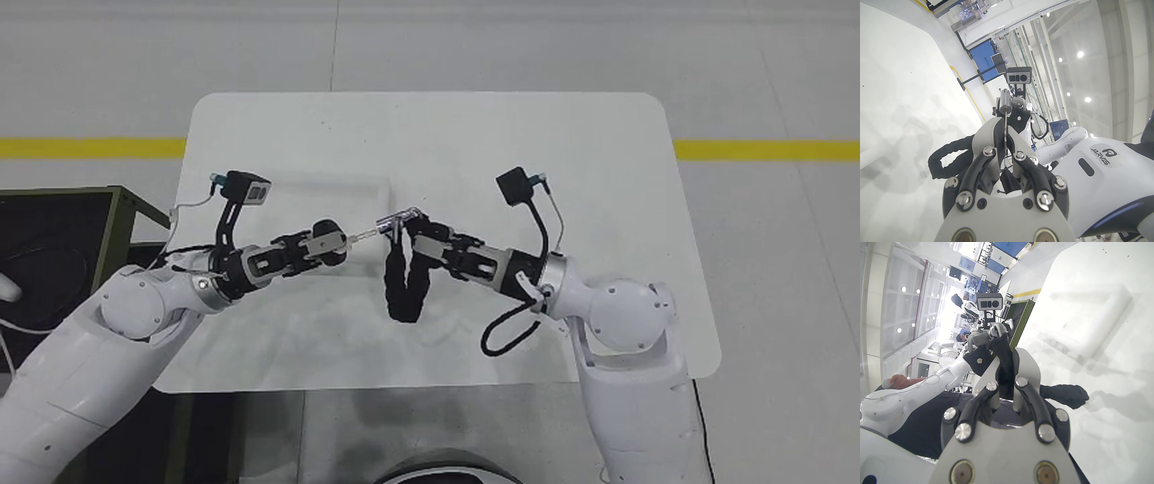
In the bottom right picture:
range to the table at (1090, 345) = 24.1 cm
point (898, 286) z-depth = 338.7 cm
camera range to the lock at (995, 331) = 11.1 cm
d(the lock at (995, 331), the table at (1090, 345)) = 23.7 cm
